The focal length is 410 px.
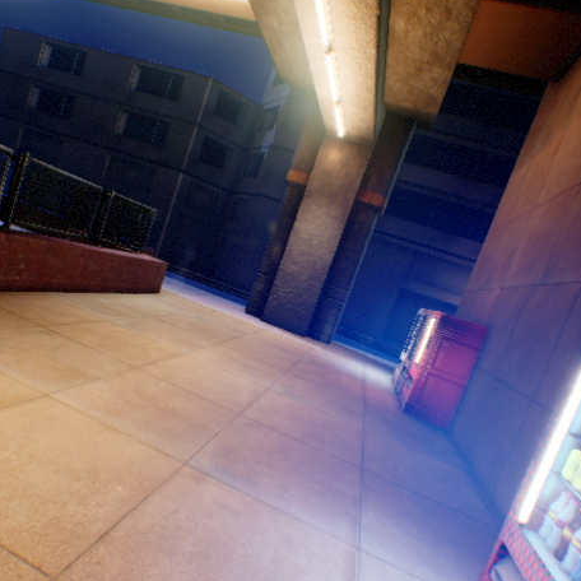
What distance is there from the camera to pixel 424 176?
76.4 ft

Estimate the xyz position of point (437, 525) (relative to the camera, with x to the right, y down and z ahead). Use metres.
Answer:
(1.39, 2.25, 3.89)

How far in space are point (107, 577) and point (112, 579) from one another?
0.03 metres

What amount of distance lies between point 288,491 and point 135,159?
89.3 feet

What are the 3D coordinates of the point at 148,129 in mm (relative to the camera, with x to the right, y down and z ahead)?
(-9614, -10750, 27269)

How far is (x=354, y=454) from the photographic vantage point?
16.1 ft

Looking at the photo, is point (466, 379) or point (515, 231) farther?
point (515, 231)

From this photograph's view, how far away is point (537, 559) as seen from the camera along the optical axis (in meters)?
2.25

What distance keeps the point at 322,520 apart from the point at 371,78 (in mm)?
8601

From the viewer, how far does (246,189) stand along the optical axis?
26389mm

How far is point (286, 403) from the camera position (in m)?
5.85

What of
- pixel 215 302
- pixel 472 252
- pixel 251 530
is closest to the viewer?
pixel 251 530

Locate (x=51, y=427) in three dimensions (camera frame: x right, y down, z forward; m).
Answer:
(-1.93, 1.11, 3.12)

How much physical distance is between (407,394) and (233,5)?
33.6 feet

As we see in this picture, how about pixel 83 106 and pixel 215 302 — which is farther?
pixel 83 106

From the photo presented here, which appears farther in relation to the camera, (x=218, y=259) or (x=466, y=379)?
(x=218, y=259)

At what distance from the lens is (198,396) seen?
4878mm

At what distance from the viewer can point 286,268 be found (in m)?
13.0

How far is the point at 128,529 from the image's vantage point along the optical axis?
2374 millimetres

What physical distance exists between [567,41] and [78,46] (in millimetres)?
29894

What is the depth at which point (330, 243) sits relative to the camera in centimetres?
1281

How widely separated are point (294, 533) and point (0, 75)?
3730cm

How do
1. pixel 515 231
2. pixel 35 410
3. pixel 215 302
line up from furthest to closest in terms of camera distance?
pixel 215 302 > pixel 515 231 > pixel 35 410
